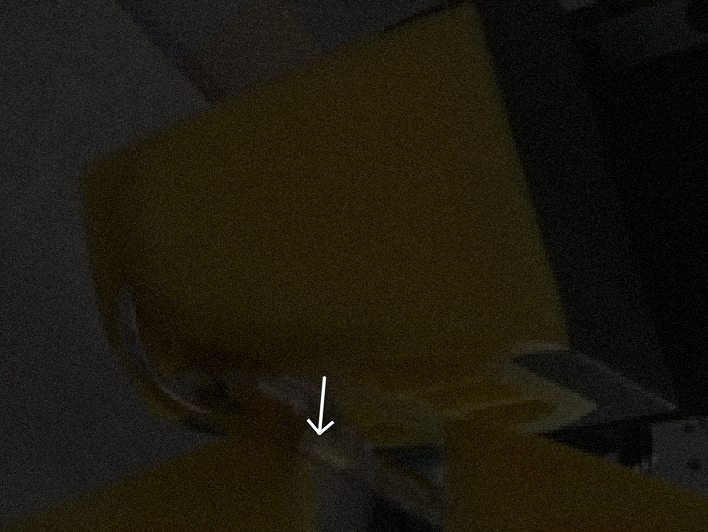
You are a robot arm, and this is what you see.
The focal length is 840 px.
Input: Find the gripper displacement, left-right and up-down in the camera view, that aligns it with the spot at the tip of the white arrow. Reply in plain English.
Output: Lining up the fingers on the spot at the tip of the white arrow means moving them 0.006 m left and 0.012 m up.
